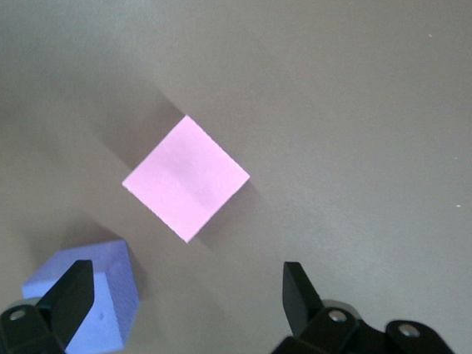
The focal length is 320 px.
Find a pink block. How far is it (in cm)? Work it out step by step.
Position in the image: (186, 179)
Edges: (154, 212), (218, 146)
Size in pixels = √((218 - 154)² + (212 - 146)²) = 92 px
Actual size ≈ 6.2 cm
Distance from the camera = focal length × actual size / size in pixels = 320 × 6.2 / 92 = 21.6 cm
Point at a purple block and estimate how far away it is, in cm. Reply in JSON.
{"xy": [104, 329], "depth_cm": 22.4}
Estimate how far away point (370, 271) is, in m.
0.288
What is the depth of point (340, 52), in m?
0.266
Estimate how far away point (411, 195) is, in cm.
28.2
